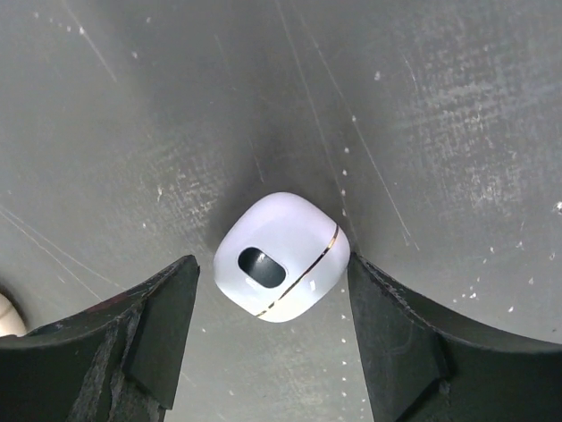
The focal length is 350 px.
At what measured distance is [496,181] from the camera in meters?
0.128

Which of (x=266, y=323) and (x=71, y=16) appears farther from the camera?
(x=266, y=323)

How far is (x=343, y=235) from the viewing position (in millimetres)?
139

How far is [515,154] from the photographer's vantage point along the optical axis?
0.123 metres

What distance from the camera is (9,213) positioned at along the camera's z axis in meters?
0.167

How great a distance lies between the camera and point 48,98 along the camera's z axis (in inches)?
5.50

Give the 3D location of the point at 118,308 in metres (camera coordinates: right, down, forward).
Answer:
(-0.041, 0.025, 0.088)

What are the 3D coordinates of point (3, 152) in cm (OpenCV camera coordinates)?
(-12.3, -2.6, 15.3)

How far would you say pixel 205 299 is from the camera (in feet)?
0.565

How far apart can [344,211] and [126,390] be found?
3.81 inches

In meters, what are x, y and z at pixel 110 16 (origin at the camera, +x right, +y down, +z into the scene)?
(-0.060, -0.069, 0.123)

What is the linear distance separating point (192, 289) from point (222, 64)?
0.085 m

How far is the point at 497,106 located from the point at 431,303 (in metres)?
0.072

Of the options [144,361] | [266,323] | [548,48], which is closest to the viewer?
[144,361]

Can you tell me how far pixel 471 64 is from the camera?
0.114 meters

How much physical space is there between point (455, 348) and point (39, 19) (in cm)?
16.5

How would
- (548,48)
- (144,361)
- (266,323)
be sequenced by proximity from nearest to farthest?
(144,361) < (548,48) < (266,323)

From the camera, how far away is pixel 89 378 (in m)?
0.063

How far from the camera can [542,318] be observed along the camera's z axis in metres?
0.150

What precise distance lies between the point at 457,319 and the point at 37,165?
172 millimetres

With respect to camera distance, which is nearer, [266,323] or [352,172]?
[352,172]

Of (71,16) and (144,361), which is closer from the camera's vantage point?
(144,361)
